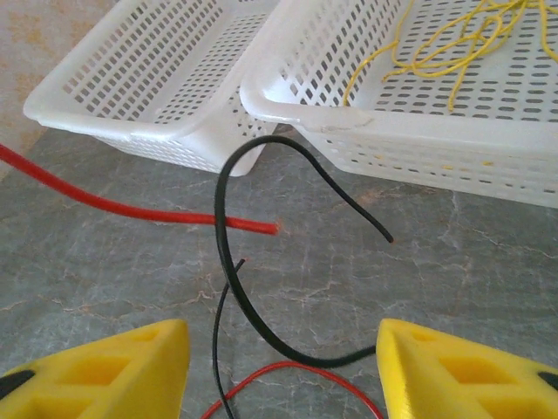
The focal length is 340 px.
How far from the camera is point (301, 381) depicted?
0.21 meters

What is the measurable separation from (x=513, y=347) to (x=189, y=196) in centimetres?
28.0

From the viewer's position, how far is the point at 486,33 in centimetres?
30.0

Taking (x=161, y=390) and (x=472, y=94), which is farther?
(x=472, y=94)

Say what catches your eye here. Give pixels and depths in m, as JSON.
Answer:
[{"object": "table", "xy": [157, 271], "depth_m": 0.302}]

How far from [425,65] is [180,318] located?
0.997 ft

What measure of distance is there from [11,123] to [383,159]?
2.094ft

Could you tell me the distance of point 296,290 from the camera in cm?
24.6

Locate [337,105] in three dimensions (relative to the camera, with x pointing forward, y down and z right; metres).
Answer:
(0.285, -0.085, 0.046)

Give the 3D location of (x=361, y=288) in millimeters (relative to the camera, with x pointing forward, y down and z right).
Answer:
(229, 55, 53)

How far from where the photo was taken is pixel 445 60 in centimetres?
30.2

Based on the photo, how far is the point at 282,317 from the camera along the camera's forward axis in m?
0.24

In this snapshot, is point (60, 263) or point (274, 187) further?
point (60, 263)

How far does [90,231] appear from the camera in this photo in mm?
366

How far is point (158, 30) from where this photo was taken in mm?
430

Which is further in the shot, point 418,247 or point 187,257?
point 187,257

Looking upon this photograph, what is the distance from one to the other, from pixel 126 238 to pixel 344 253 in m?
0.22

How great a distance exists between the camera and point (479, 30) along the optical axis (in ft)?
0.98
